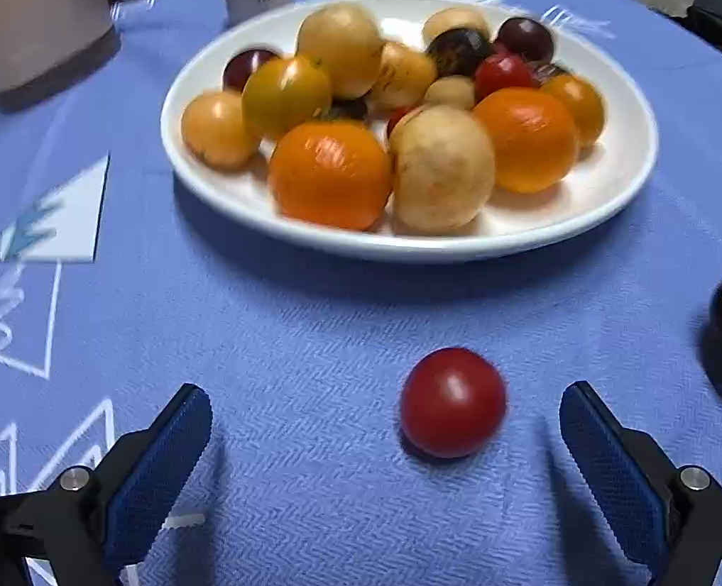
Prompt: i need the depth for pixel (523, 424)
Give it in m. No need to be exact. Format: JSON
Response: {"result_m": 0.13}

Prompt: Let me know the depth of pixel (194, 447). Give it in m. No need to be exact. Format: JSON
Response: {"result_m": 0.10}

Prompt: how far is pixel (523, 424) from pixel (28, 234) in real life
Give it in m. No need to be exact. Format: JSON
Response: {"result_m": 0.26}

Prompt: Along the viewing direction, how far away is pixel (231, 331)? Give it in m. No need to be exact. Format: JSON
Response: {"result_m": 0.16}

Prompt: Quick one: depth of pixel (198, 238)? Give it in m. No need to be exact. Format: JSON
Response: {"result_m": 0.18}

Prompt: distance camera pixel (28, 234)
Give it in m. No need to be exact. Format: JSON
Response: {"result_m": 0.20}

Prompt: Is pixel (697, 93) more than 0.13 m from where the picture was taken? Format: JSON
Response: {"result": true}

